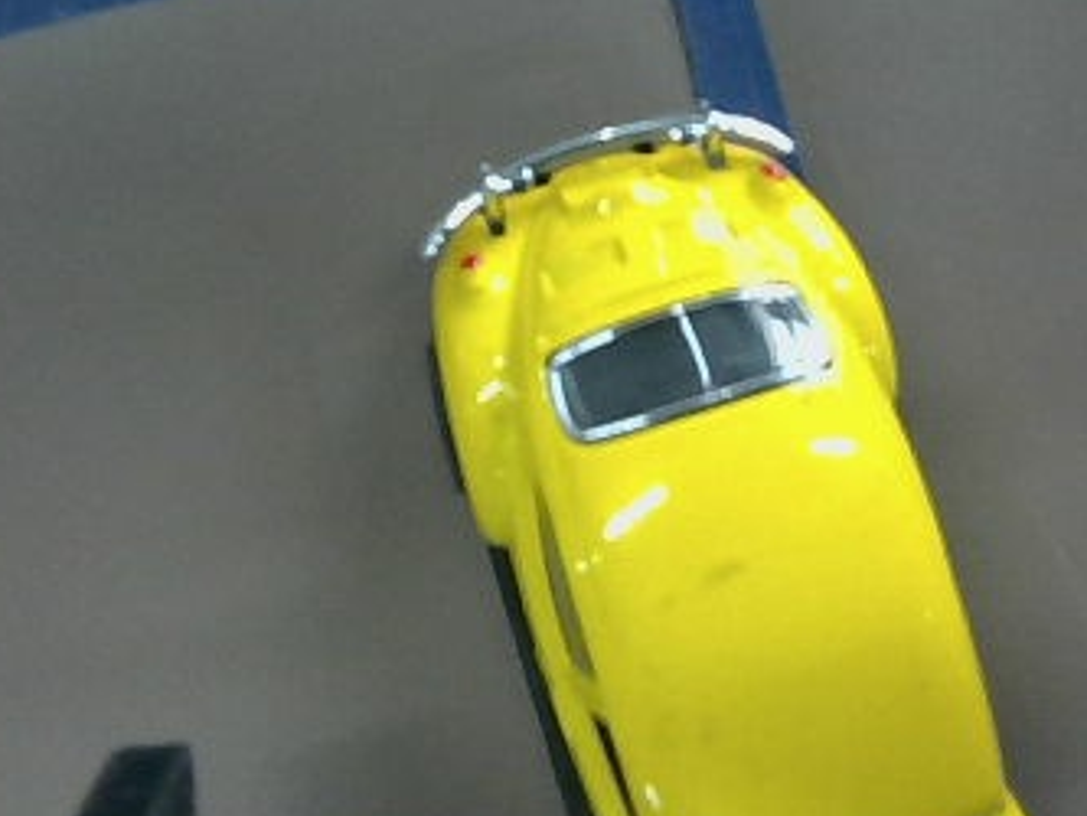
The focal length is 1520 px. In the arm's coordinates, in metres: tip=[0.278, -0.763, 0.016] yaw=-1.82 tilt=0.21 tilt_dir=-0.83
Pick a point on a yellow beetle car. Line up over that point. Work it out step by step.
Yellow beetle car: pixel (706, 553)
Going straight down, the gripper lands at: (647, 771)
Offset right in the image: about 0.002 m
Offset up in the image: about 0.026 m
Image right, in the arm's axes = (cos(yaw), sin(yaw)) = (cos(-1.82), sin(-1.82)) = (-0.247, -0.969)
Image up, in the arm's axes = (-sin(yaw), cos(yaw)) = (0.969, -0.247)
Move = offset right * image right + offset up * image up = 0.002 * (-0.247, -0.969) + 0.026 * (0.969, -0.247) = (0.025, -0.008) m
New position = tip + move = (0.278, -0.763) + (0.025, -0.008) = (0.303, -0.771) m
Length of the move = sqrt(0.025^2 + (-0.008)^2) = 0.026 m
Lined up before the move (within 0.02 m)? 0.026 >= 0.02, so no
